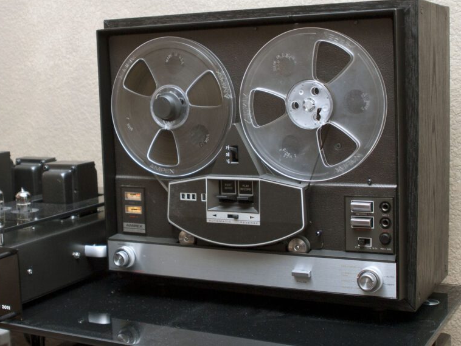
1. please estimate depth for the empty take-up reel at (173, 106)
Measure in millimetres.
Its depth is about 1271 millimetres.
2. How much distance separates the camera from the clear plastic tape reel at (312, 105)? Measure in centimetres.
Close to 120.2 centimetres.
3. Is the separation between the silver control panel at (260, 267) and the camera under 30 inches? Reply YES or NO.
NO
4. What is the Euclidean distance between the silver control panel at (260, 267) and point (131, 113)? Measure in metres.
Roughly 0.261 metres in a straight line.
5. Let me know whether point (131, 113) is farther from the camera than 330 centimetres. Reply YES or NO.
NO
